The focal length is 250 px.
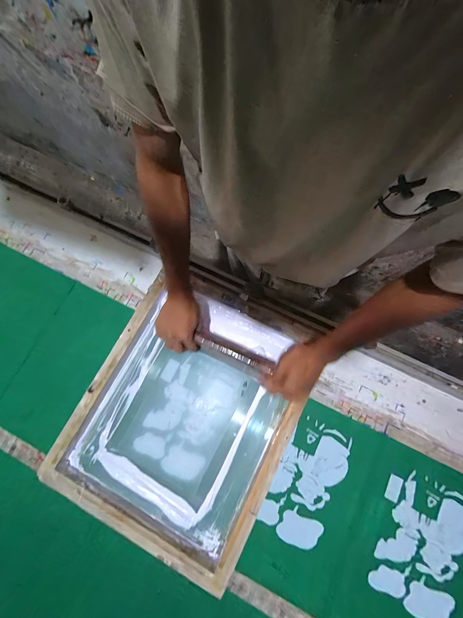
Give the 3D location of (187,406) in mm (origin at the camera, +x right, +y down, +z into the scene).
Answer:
(-107, 236, 606)

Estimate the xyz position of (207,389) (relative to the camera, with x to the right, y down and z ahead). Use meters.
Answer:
(-0.060, 0.198, 0.615)

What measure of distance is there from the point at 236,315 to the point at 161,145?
38.4 cm

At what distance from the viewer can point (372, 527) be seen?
0.549m

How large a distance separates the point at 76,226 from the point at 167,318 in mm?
472

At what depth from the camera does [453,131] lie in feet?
0.469

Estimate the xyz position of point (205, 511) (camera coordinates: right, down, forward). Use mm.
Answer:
(-58, 446, 550)

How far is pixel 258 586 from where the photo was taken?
0.533 m

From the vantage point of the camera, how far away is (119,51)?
0.240 meters

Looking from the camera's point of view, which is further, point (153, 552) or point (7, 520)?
point (7, 520)

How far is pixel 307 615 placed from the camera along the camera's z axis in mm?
514

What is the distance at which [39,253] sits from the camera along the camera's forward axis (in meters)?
0.697

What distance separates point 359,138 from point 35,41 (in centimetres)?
127.7

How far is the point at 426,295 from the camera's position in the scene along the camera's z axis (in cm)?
35.7

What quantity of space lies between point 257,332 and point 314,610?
1.889ft

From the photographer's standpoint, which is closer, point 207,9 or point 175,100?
point 207,9

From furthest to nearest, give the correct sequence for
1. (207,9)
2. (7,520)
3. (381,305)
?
(7,520)
(381,305)
(207,9)

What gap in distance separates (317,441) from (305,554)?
0.737 feet

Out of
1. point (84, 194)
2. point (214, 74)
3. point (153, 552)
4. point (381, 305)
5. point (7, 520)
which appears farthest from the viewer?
point (84, 194)

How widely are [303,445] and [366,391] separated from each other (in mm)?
202

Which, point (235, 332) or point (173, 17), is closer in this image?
point (173, 17)

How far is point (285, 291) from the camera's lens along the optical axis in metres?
0.611

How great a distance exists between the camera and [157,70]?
222mm
